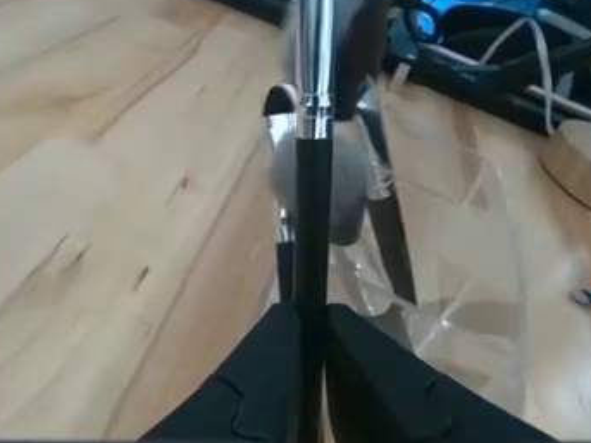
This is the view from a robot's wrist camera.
As the crow flies, the point at <87, 126> to the thin brush seen at <309, 143> is 0.243 m.
As the crow flies, the point at <233, 45> to the point at <557, 380> is 0.363 m.
As the crow flies, the point at <362, 68> to the point at <78, 392> is 0.145 m.
As the crow flies, the point at <326, 21> to the point at <545, 333> is 0.263 m.
